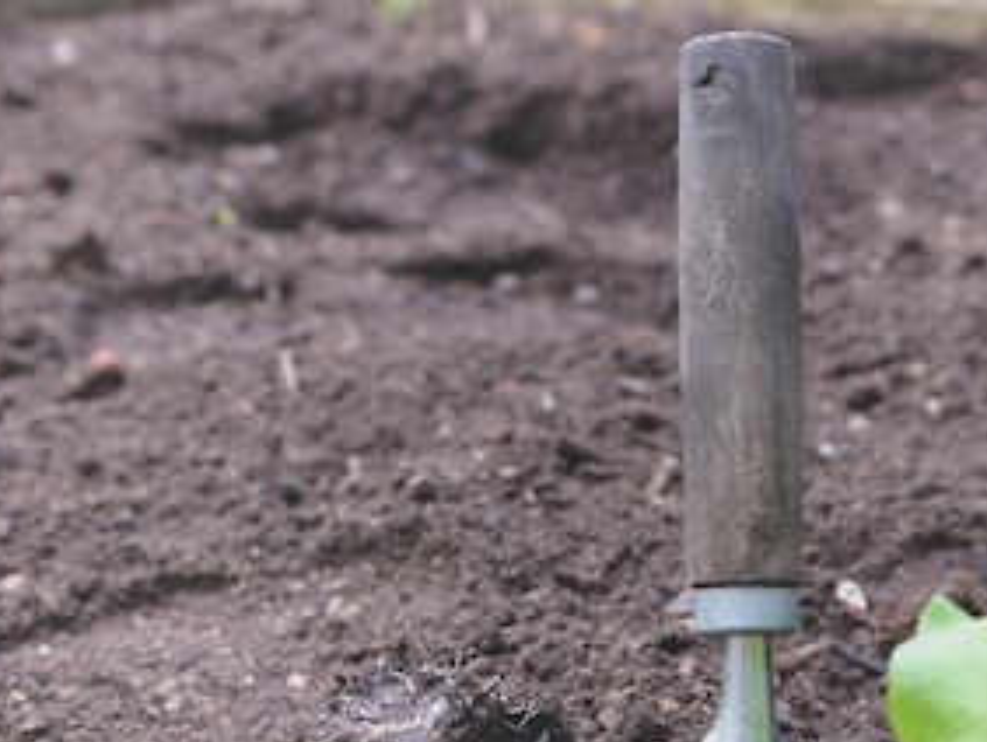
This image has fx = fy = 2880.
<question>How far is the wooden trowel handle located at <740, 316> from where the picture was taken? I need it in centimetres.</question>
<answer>70.2 centimetres.</answer>
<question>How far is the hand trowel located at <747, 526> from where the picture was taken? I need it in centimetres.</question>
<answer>70.1 centimetres.</answer>
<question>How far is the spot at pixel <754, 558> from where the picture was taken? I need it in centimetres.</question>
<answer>70.3 centimetres.</answer>
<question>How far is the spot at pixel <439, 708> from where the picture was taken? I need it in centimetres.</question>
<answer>72.5 centimetres.</answer>
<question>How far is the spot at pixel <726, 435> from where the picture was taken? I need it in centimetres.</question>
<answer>70.4 centimetres.</answer>
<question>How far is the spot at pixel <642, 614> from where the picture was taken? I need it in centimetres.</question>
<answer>87.7 centimetres.</answer>
